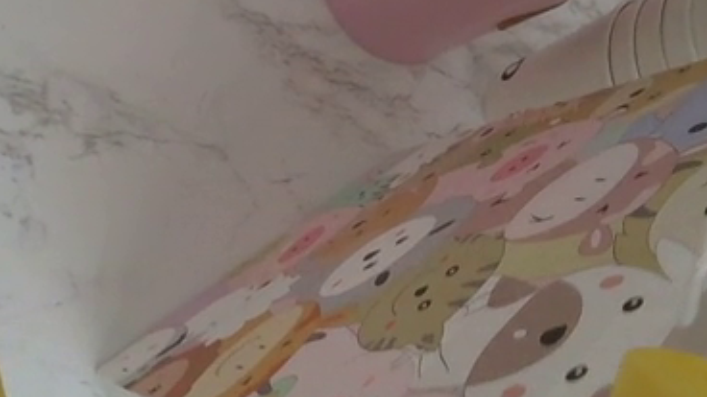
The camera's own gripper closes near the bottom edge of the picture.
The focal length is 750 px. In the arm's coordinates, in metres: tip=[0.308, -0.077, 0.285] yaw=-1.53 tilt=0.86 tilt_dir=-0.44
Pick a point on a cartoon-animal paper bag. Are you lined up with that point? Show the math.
Cartoon-animal paper bag: pixel (496, 307)
Spot straight below the gripper: (20, 335)
Error right in the image ≈ 0.080 m
Error up in the image ≈ 0.012 m
Image right, in the arm's axes = (cos(yaw), sin(yaw)) = (cos(-1.53), sin(-1.53)) = (0.041, -0.999)
Image up, in the arm's axes = (-sin(yaw), cos(yaw)) = (0.999, 0.041)
Move = error right · image right + error up · image up = 0.080 · (0.041, -0.999) + 0.012 · (0.999, 0.041) = (0.015, -0.079) m
New position = tip + move = (0.308, -0.077) + (0.015, -0.079) = (0.323, -0.156) m
Length of the move = √(0.015² + (-0.079)²) = 0.080 m
Lined up (within 0.02 m)? 0.080 ≥ 0.02, so no
